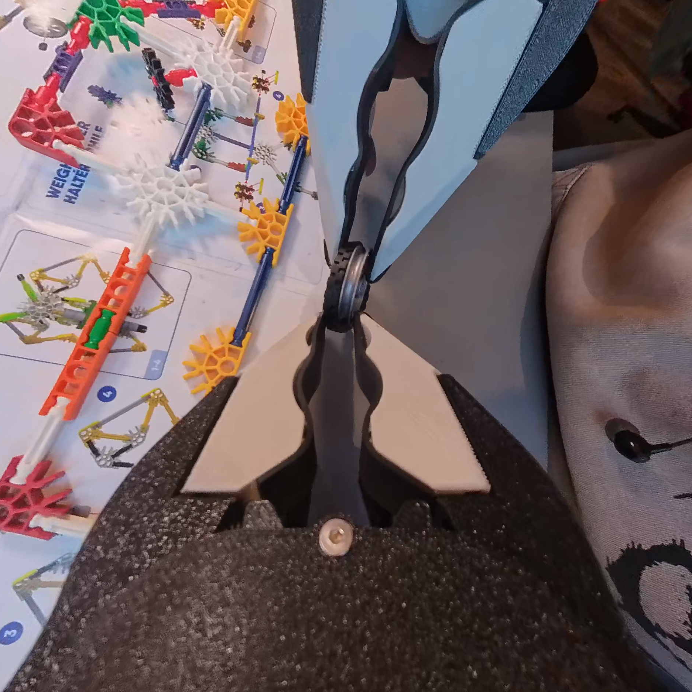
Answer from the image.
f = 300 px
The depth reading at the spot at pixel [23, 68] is six inches.
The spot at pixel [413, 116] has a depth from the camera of eight inches.
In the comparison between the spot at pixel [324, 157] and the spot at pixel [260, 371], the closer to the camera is the spot at pixel [260, 371].
